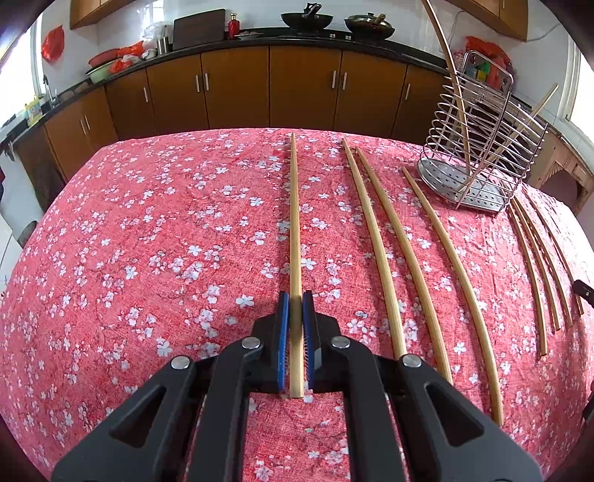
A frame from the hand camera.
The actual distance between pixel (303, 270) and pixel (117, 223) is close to 6.8 inches.
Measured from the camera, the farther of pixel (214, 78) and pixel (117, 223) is pixel (214, 78).
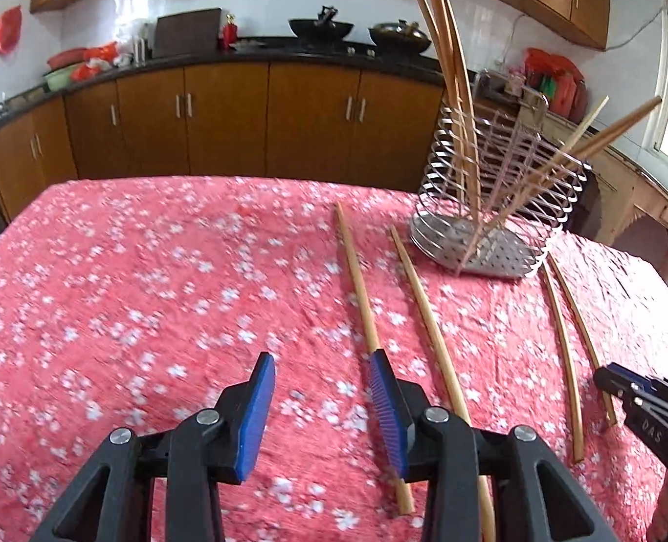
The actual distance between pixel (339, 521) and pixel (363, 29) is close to 74.3 inches.
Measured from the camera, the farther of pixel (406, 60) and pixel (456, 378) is pixel (406, 60).
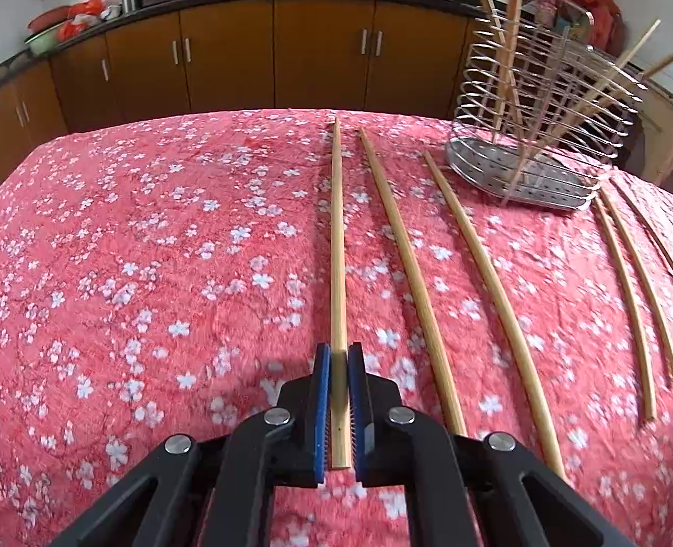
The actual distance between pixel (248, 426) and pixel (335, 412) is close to 1.9 inches.
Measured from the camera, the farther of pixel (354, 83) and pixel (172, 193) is pixel (354, 83).
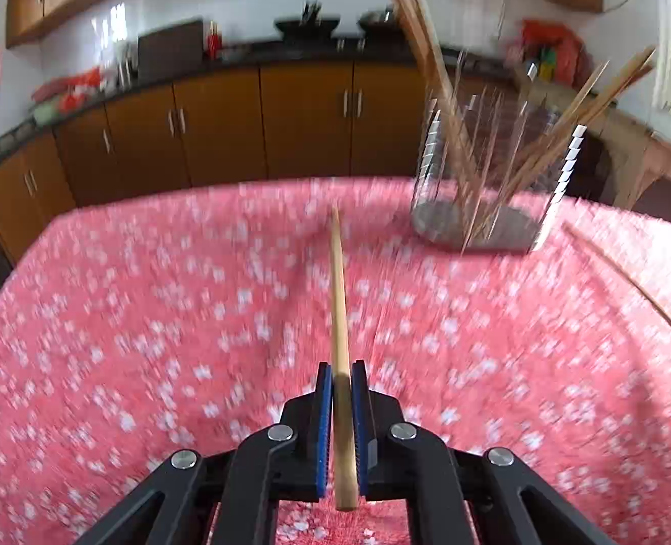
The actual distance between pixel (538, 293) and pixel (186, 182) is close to 58.4 inches.
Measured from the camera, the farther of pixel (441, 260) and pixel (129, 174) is pixel (129, 174).
